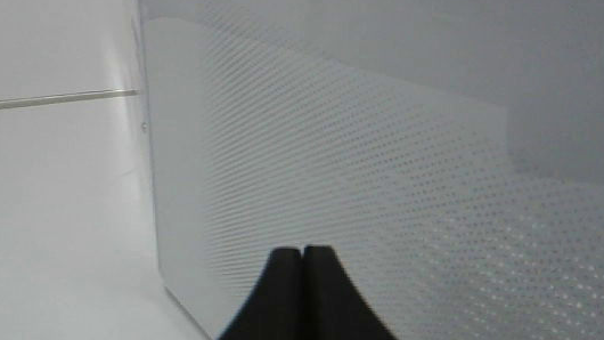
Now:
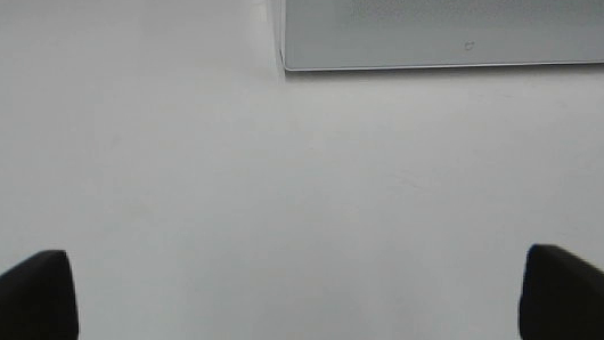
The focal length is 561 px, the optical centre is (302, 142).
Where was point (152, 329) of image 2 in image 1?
out of view
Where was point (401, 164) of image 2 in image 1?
out of view
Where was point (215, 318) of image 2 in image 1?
out of view
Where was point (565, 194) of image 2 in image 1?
out of view
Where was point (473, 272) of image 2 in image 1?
out of view
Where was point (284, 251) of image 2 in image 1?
out of view
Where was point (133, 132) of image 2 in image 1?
out of view
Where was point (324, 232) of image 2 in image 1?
out of view
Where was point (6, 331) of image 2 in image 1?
on the gripper
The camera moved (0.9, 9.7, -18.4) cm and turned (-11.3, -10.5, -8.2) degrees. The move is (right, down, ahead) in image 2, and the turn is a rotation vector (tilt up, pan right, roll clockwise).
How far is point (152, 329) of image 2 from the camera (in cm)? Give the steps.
Match in image 1: out of view, so can't triangulate
Depth by eye: about 36.2 cm
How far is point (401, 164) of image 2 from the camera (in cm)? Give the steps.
Match in image 1: out of view, so can't triangulate
Depth by eye: about 45.4 cm
